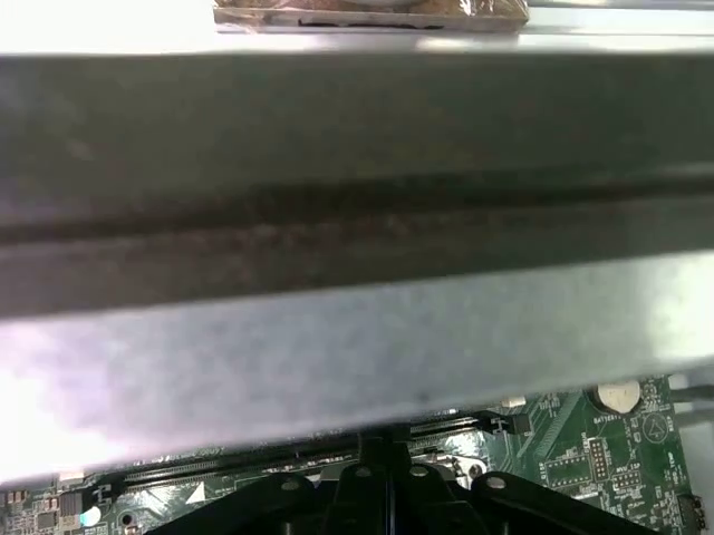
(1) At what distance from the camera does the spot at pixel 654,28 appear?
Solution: roughly 0.248 metres
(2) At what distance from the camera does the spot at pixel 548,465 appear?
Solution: roughly 0.176 metres
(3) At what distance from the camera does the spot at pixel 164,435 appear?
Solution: roughly 0.107 metres
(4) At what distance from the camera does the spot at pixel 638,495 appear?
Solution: roughly 0.181 metres
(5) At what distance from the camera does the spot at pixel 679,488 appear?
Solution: roughly 0.185 metres
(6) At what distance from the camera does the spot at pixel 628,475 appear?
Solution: roughly 0.182 metres
